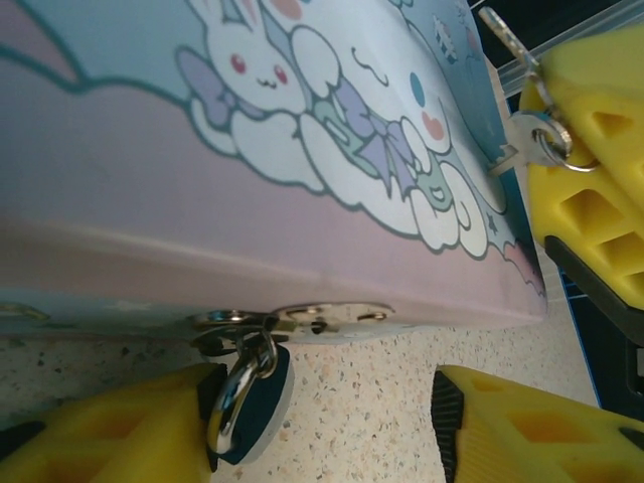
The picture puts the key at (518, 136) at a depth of 8.3 cm.
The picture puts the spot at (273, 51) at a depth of 4.6 cm.
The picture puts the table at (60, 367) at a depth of 8.4 cm.
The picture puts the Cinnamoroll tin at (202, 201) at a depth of 3.3 cm.
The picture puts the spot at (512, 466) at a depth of 5.5 cm.
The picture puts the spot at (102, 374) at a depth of 8.9 cm.
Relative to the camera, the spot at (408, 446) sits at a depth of 16.6 cm.
